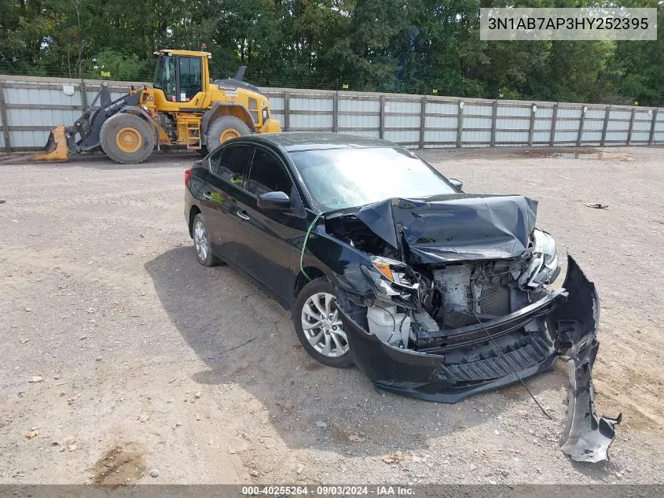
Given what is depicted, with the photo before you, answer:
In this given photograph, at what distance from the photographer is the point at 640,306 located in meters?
5.36

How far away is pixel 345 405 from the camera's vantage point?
3639mm

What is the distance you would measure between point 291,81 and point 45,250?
88.8 feet

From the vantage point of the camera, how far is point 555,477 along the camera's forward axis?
2.98 m

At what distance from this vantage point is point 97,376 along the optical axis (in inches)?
156

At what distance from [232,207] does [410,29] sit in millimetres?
31889

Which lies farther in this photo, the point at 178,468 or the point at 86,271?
the point at 86,271

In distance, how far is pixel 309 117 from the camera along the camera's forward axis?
2136 centimetres

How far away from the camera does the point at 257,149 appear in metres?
5.35

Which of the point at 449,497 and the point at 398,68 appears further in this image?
the point at 398,68

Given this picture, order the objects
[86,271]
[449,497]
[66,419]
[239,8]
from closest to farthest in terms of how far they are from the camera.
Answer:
[449,497] → [66,419] → [86,271] → [239,8]

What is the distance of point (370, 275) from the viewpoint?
11.8 ft

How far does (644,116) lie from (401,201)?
34802 mm

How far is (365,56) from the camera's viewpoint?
32.7 metres

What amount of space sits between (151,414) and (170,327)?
1357mm

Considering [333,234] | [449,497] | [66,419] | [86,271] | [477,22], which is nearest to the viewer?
[449,497]

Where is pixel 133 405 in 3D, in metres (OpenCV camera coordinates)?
(-1.33, 1.05, 3.62)

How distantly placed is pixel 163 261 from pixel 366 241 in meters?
3.51

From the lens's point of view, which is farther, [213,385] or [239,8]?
[239,8]

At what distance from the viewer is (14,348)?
14.2 feet

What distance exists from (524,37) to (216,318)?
38.7 m

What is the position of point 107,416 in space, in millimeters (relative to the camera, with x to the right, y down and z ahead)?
(-1456, 1084, 3492)

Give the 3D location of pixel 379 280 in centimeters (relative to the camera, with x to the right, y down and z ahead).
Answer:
(31, 21, 357)
